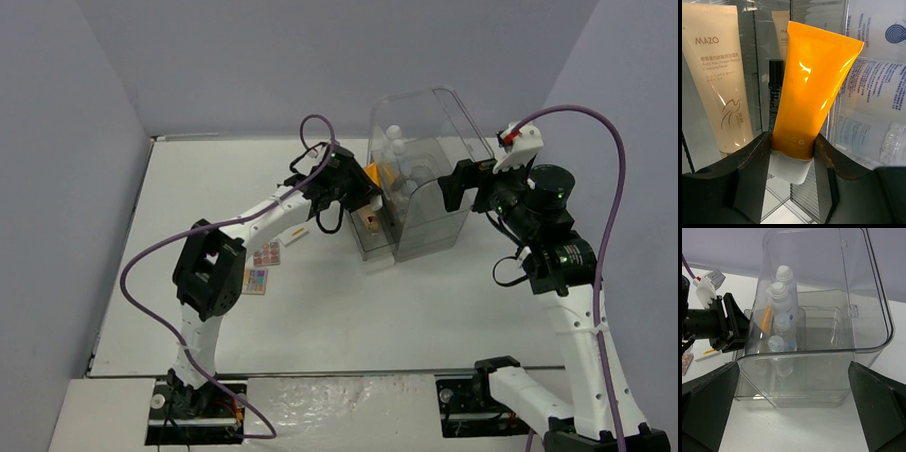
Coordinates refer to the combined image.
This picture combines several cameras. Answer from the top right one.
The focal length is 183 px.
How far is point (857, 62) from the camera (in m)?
0.132
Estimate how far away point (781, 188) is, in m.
0.240
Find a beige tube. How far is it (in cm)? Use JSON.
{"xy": [712, 79], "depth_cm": 14.4}
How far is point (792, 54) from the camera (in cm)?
11.1
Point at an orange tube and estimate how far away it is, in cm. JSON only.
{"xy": [810, 84], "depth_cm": 11.4}
